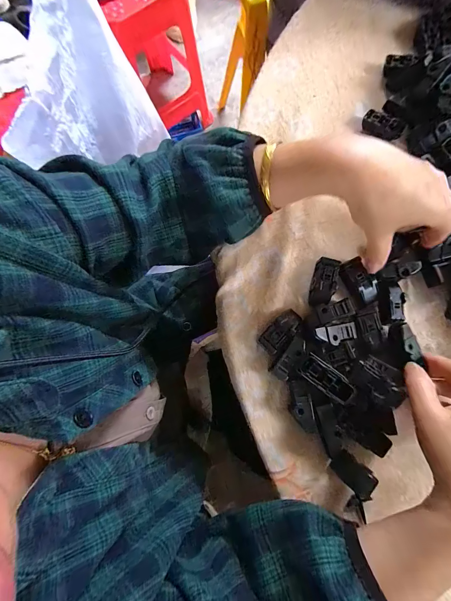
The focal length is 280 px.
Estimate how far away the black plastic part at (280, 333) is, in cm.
28.1
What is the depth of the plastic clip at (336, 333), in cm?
26.4
